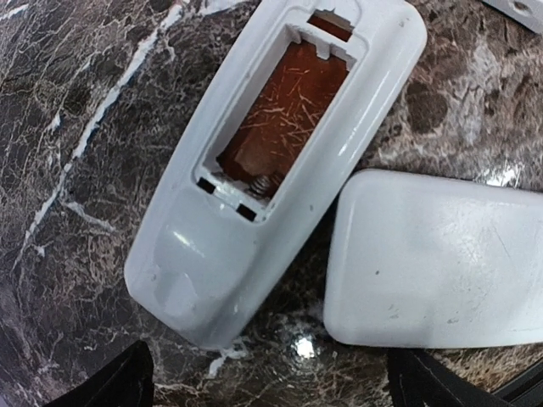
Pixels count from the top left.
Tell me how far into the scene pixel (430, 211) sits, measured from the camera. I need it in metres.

0.070

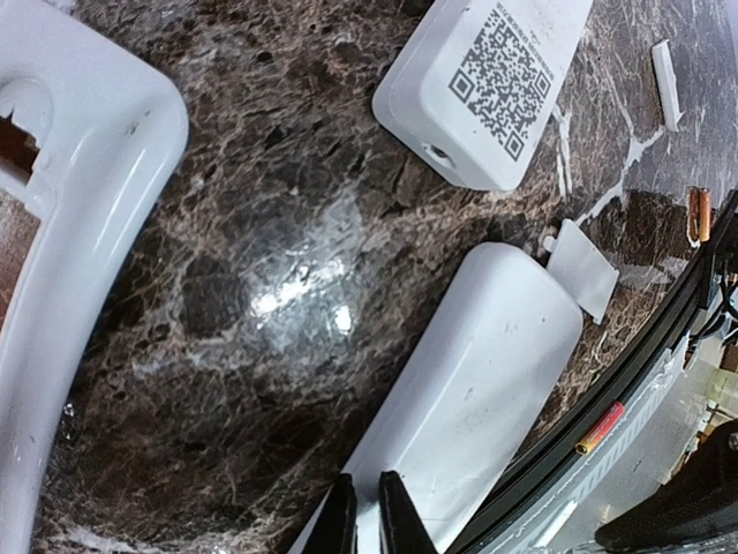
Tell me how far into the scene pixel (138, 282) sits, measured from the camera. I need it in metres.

0.070

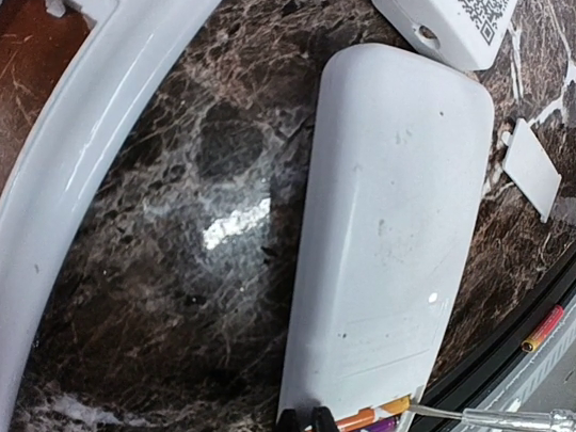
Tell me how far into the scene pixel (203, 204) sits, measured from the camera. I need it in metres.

0.080

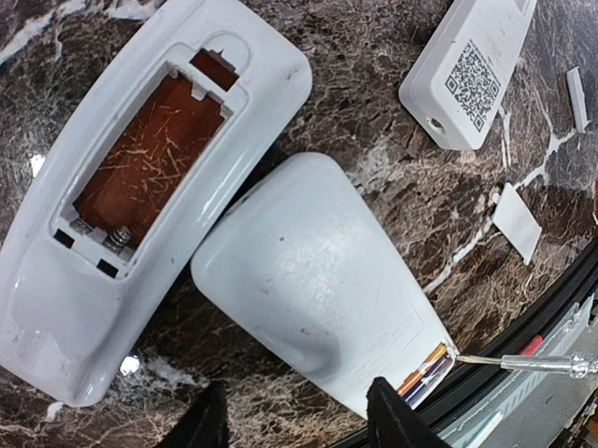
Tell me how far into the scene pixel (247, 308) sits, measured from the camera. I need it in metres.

0.087

